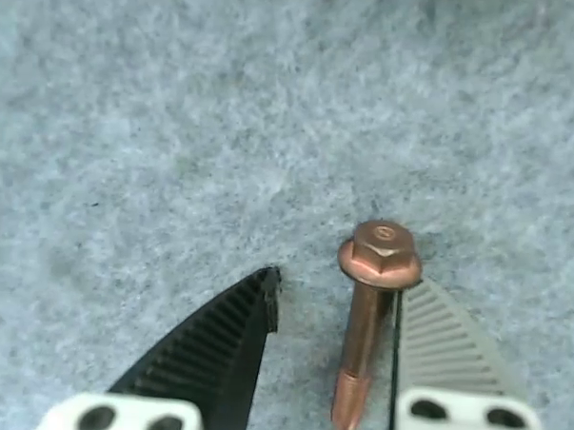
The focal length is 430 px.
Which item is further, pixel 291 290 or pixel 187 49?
pixel 291 290

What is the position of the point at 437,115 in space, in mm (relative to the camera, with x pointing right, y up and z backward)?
(39, 26, -112)

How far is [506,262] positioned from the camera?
5.11 inches

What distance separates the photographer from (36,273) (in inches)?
5.46

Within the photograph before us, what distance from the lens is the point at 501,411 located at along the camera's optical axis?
74 mm

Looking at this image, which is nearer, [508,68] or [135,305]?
[508,68]

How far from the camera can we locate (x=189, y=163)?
0.12 meters

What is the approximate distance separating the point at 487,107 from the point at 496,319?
0.228 ft

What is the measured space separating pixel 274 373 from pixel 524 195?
10.0cm

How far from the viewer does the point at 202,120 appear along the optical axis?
115 millimetres

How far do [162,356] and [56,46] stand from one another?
80mm

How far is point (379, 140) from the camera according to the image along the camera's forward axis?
0.379 feet

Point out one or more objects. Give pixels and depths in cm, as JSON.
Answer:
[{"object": "bolt", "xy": [368, 311], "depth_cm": 11.9}]

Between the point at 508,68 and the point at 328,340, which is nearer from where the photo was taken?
the point at 508,68

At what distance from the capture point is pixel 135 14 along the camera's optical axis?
0.344 ft

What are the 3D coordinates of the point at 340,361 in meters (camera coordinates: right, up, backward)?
(0.018, -0.051, -0.149)

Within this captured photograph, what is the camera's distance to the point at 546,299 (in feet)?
0.44

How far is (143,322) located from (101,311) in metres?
0.01
